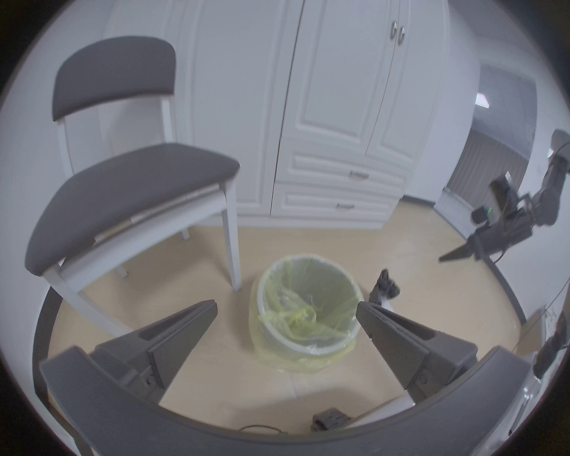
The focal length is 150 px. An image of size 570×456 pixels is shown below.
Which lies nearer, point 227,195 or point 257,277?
point 227,195

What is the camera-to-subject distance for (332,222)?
874 mm

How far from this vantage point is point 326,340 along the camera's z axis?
0.253m

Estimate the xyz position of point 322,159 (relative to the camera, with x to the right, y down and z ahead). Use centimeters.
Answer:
(16.0, -29.7, 61.1)

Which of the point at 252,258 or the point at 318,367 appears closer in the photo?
the point at 318,367

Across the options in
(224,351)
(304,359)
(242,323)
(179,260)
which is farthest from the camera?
(179,260)

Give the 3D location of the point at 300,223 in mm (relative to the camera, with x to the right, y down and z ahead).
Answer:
(87, -34, 840)

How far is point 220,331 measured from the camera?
0.400 metres

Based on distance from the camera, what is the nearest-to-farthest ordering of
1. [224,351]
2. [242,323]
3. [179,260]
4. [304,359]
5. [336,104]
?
[304,359]
[224,351]
[242,323]
[336,104]
[179,260]

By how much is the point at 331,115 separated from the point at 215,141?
452 mm

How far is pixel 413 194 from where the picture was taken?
1.557 m

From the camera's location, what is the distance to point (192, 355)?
1.063 ft

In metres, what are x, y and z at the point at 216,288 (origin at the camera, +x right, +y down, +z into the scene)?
(-0.245, 0.215, 0.509)

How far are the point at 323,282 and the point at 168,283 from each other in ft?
1.809

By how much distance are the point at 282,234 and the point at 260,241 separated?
0.420ft

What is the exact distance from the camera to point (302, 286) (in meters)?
0.412

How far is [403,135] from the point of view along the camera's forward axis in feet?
1.865

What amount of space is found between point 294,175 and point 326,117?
27.2 centimetres

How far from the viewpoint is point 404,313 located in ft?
1.677

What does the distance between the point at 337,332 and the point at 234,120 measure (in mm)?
689

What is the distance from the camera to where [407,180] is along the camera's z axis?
0.741m

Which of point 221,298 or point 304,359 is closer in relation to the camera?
point 304,359

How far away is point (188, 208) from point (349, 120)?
2.149 feet
